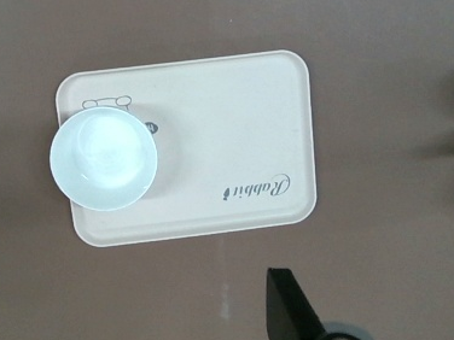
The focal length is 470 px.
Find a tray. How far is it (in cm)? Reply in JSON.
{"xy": [230, 117], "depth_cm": 57.7}
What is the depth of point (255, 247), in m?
0.60
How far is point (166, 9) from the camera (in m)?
0.56
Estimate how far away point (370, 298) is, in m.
0.62
